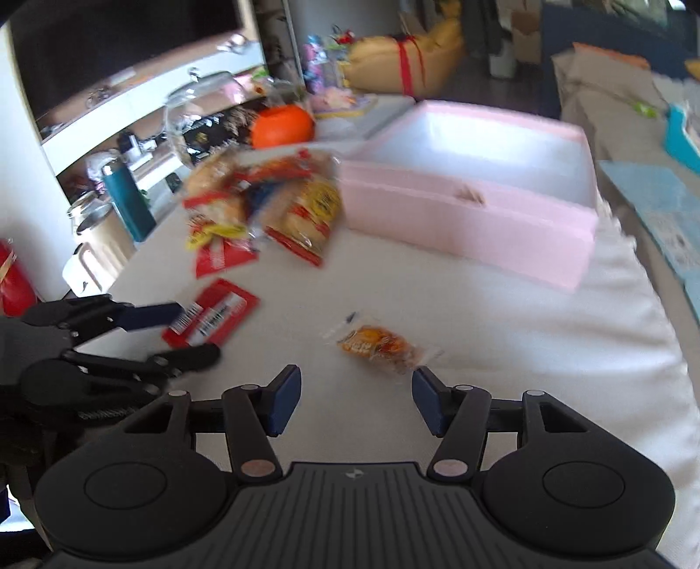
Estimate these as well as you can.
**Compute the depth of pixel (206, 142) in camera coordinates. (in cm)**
Looks like 70.4 centimeters.

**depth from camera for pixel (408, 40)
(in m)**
Estimated at 1.364 meters.

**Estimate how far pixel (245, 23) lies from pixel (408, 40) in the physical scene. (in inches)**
Just about 52.0 inches.

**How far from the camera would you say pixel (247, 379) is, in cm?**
Estimated at 19.8 centimeters.

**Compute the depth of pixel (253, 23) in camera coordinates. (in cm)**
It's about 172.0 centimeters away.

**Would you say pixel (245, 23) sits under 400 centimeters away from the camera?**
yes

